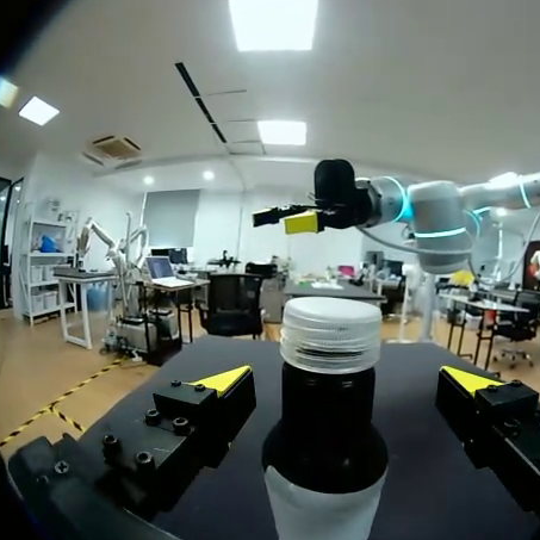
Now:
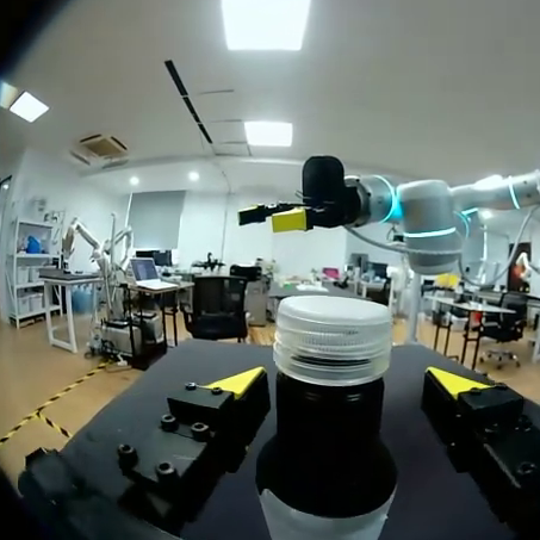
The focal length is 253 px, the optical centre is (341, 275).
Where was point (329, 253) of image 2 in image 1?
[344, 251]
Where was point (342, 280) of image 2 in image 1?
[358, 278]
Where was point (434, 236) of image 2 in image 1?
[444, 236]
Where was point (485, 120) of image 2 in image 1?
[498, 118]
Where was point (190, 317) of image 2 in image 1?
[205, 314]
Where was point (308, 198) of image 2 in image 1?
[320, 200]
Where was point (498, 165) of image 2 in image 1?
[511, 162]
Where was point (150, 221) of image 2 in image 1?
[165, 219]
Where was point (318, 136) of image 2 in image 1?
[331, 135]
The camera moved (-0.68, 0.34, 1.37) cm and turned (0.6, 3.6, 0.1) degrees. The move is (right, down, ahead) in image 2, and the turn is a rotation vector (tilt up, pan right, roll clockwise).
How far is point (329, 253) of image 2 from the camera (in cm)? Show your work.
Same point in image 1: (344, 251)
Lens distortion: small
Without the rotation = (344, 251) rotated by (-0.6, -3.6, -0.1) degrees = (328, 254)
Parallax in x = 328 − 329 = -1 px, too small to triangulate
Depth ≈ 415.8 cm
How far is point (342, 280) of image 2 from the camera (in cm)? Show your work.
Same point in image 1: (358, 278)
Lens distortion: small
Without the rotation = (358, 278) rotated by (-0.6, -3.6, -0.1) degrees = (342, 281)
Parallax in y = 281 − 280 = 1 px, too small to triangulate
Depth ≈ 419.9 cm
